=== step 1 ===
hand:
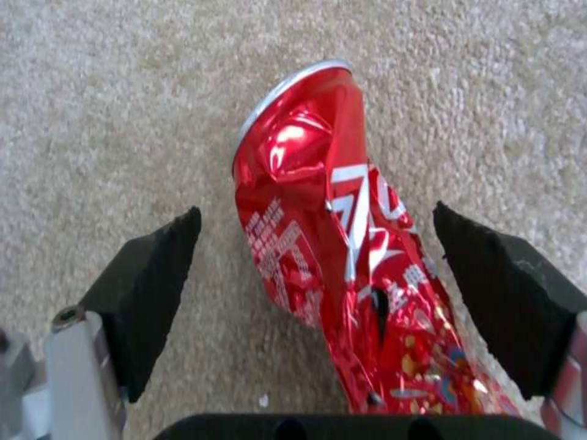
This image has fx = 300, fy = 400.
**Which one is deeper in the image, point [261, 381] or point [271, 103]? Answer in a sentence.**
Between point [271, 103] and point [261, 381], the more distant from the lens is point [261, 381].

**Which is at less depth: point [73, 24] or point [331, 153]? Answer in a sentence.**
Out of point [73, 24] and point [331, 153], closest to the camera is point [331, 153].

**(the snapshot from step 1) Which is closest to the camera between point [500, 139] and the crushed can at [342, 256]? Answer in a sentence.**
Comparing how far point [500, 139] and the crushed can at [342, 256] are from the camera, the nearer is the crushed can at [342, 256].

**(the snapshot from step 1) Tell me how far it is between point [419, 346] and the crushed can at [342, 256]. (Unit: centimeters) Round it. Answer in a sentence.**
The direct distance between point [419, 346] and the crushed can at [342, 256] works out to 4 centimeters.

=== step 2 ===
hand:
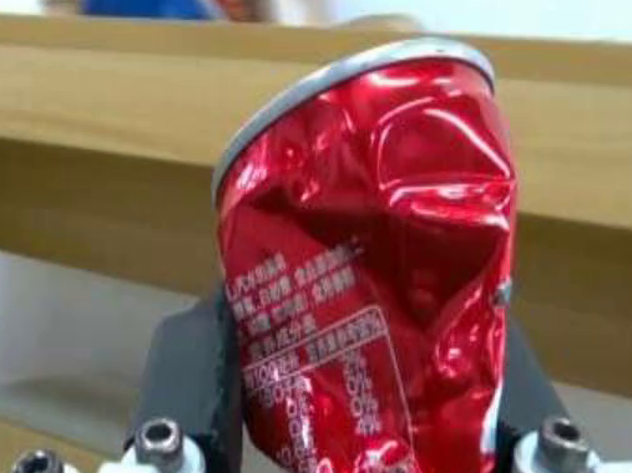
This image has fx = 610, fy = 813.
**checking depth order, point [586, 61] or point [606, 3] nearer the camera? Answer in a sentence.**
Depth-wise, of point [586, 61] and point [606, 3], the nearer is point [586, 61].

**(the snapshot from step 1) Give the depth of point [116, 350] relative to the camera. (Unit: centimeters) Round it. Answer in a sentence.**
The photo places point [116, 350] at a depth of 7 centimeters.

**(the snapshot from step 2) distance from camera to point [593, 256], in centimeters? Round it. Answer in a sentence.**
The camera sees point [593, 256] at a depth of 83 centimeters.

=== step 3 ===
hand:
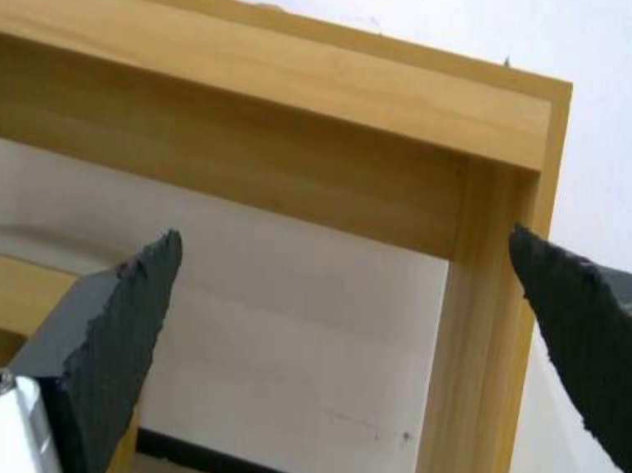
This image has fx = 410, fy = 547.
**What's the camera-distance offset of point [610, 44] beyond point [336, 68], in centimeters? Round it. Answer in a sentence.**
The depth offset of point [610, 44] relative to point [336, 68] is 41 centimeters.

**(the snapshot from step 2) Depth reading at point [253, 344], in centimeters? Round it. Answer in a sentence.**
By my estimate, point [253, 344] is 11 centimeters from the camera.

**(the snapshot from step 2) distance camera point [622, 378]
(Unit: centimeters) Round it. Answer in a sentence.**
Looking through the camera, point [622, 378] is about 82 centimeters away.

